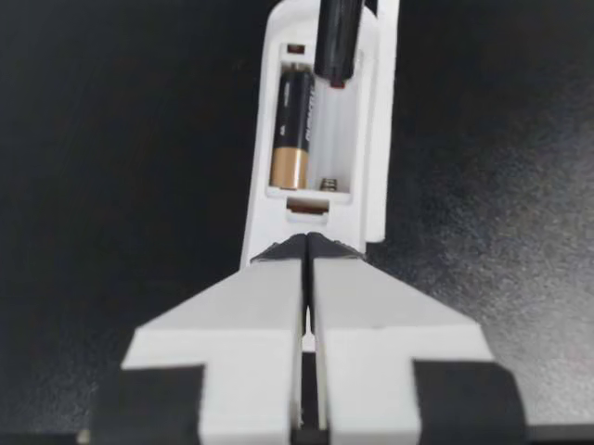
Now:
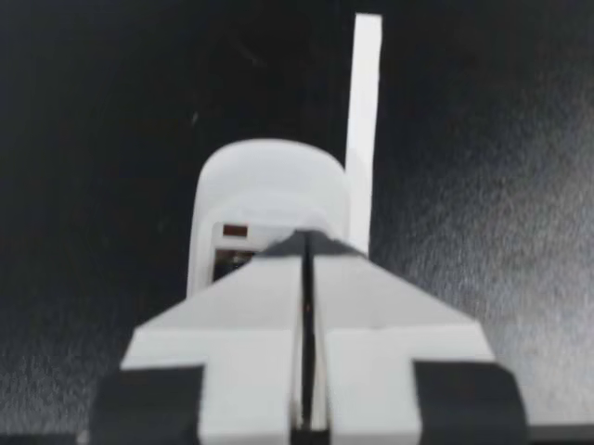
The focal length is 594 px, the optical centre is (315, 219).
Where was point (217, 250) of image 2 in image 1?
[282, 66]
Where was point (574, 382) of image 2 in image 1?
[552, 185]
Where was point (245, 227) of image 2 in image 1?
[303, 46]
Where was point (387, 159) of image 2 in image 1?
[407, 18]
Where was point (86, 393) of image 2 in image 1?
[177, 183]
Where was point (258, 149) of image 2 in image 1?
out of view
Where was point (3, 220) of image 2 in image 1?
[117, 55]
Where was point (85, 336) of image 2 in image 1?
[177, 140]
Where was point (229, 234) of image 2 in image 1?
[292, 51]
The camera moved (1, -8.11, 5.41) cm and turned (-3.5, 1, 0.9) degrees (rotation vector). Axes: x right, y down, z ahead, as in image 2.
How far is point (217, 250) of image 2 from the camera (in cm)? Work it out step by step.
Match in image 1: (282, 66)
Lens distortion: small
With the camera's turn undone = (282, 66) rotated by (3.5, -1, -0.9) degrees = (268, 27)
Disparity in y = 27 − 250 = -223 px
Pixels from centre = 27 − 219 = -192 px
Depth = (focal length × move down − pixels from centre × move ahead) ÷ disparity = (594 × (-8.11) − (-192) × 5.41) ÷ (-223) = (-4817.34 − (-1038.72)) ÷ (-223) = -3778.62 ÷ (-223) = 16.9 cm
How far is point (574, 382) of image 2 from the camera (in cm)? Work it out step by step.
Match in image 1: (552, 185)
Lens distortion: small
With the camera's turn undone = (552, 185) rotated by (3.5, -1, -0.9) degrees = (540, 145)
Disparity in y = 145 − 382 = -237 px
Pixels from centre = 145 − 219 = -74 px
Depth = (focal length × move down − pixels from centre × move ahead) ÷ disparity = (594 × (-8.11) − (-74) × 5.41) ÷ (-237) = (-4817.34 − (-400.34)) ÷ (-237) = -4417 ÷ (-237) = 18.6 cm
